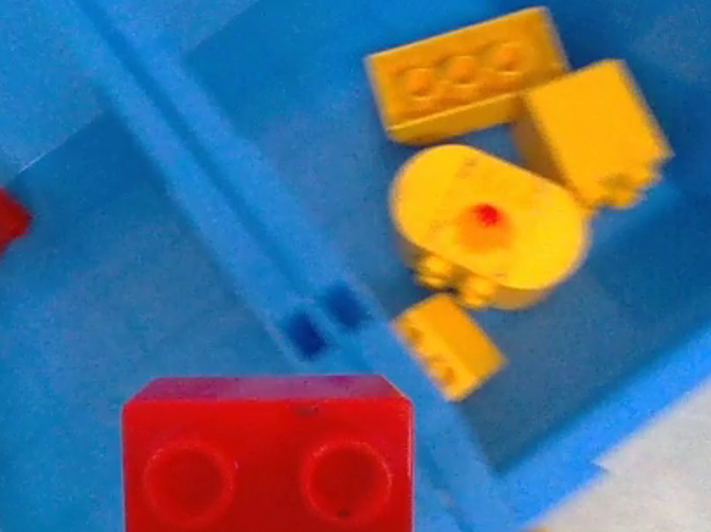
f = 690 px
Left/right direction to push the red lego at pixel 269,487 to the yellow-orange lego at pixel 457,83: right.
Sliding the red lego at pixel 269,487 over to the yellow-orange lego at pixel 457,83 would move it in the image in this vertical direction: up.
the depth move for the red lego at pixel 269,487 to reach the yellow-orange lego at pixel 457,83, relative to the camera, is farther
